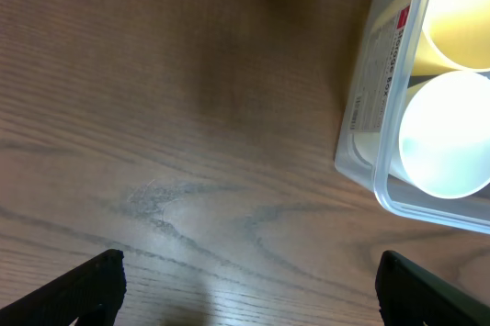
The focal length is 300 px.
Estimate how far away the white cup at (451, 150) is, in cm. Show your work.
Physical size ≈ 7.7 cm
Edges: (440, 198), (470, 72)
Size in pixels = √((470 - 440)² + (198 - 72)²) = 130 px
Distance = focal length · physical size / size in pixels = 300 · 7.7 / 130 = 17.8 cm
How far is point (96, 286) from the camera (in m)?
0.08
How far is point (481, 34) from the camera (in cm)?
19.4
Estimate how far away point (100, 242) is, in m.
0.26
